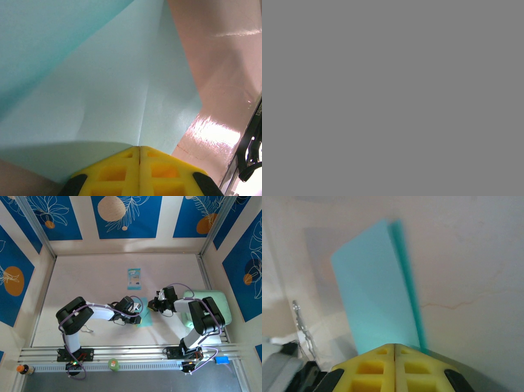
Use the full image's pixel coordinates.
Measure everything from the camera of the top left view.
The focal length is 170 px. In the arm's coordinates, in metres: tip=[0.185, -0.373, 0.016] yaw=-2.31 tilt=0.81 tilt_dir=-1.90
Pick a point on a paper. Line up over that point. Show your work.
Paper: at (106, 75)
Going straight down, the gripper lands at: (136, 153)
Gap right in the picture ~ -0.018 m
Gap up in the picture ~ 0.045 m
Picture right, in the arm's axes = (cos(yaw), sin(yaw)) = (cos(-2.31), sin(-2.31)) = (-0.674, -0.739)
Picture up, in the arm's axes = (-sin(yaw), cos(yaw)) = (0.739, -0.674)
Move = gap right * picture right + gap up * picture up = -0.018 * (-0.674, -0.739) + 0.045 * (0.739, -0.674) = (0.045, -0.017) m
Goal = tip + move = (0.185, -0.373) + (0.045, -0.017) = (0.230, -0.390) m
Length of the move = sqrt(0.045**2 + (-0.017)**2) = 0.048 m
Lined up to begin with (within 0.02 m)? 0.048 >= 0.02, so no
